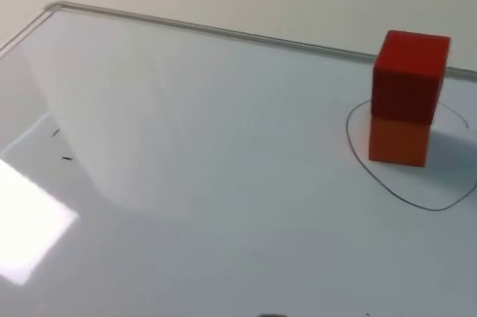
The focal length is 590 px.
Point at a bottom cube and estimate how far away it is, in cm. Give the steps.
Location: (398, 142)
Edge pixels: (369, 138), (427, 146)
Span in the image = √((427 − 369)² + (146 − 138)²) = 59 px
True span ≈ 4.8 cm
Distance = focal length × true span / span in the image = 590 × 4.8 / 59 = 48.0 cm
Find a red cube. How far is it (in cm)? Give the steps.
Location: (409, 67)
Edge pixels: (400, 120), (415, 33)
Span in the image = √((415 − 400)² + (120 − 33)²) = 88 px
True span ≈ 6.8 cm
Distance = focal length × true span / span in the image = 590 × 6.8 / 88 = 45.6 cm
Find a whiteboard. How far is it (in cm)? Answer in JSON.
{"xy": [188, 194], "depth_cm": 50.5}
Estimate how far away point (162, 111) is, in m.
0.58
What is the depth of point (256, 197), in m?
0.50
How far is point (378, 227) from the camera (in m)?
0.47
